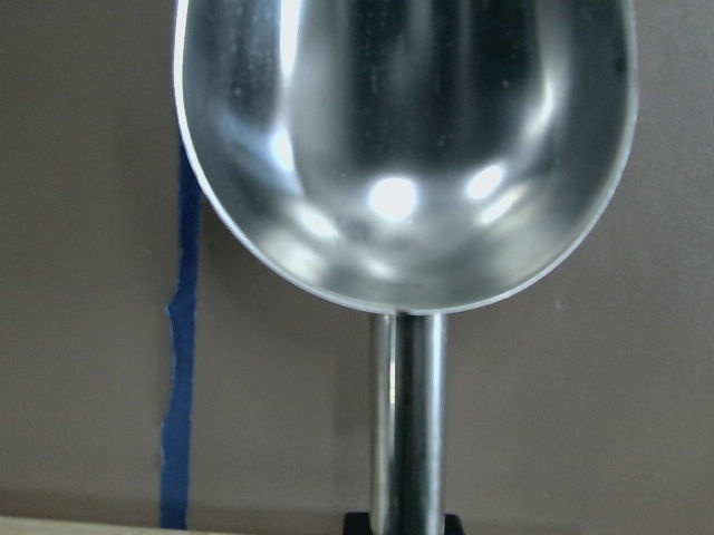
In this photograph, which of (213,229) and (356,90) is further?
(213,229)

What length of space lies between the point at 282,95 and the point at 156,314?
0.084 meters

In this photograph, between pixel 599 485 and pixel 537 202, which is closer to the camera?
pixel 537 202

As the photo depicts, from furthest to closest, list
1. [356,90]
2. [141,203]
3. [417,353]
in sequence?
[141,203] > [356,90] > [417,353]

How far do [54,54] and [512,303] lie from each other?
160 millimetres

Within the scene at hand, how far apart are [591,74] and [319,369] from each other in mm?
118

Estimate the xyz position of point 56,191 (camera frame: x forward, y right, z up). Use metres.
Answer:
(0.160, -0.094, 0.023)

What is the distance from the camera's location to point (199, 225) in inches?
6.40

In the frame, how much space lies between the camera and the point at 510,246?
12.7cm

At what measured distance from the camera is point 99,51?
0.151 metres

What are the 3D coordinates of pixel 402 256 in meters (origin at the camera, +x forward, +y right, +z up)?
(0.128, 0.011, 0.002)

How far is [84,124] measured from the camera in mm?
156

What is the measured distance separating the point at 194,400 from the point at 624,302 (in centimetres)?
14.7

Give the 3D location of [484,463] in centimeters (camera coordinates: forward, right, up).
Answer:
(18.1, 4.4, -6.9)

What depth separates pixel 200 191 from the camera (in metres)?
0.160

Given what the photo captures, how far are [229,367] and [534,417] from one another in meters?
0.106

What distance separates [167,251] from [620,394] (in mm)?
159

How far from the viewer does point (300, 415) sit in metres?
0.176

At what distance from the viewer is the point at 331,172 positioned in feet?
0.444

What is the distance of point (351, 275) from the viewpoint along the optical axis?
0.402ft

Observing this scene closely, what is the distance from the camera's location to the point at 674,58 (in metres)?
0.155

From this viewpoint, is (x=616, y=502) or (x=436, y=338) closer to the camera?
(x=436, y=338)

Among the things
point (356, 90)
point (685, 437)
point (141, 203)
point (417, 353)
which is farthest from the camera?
point (685, 437)
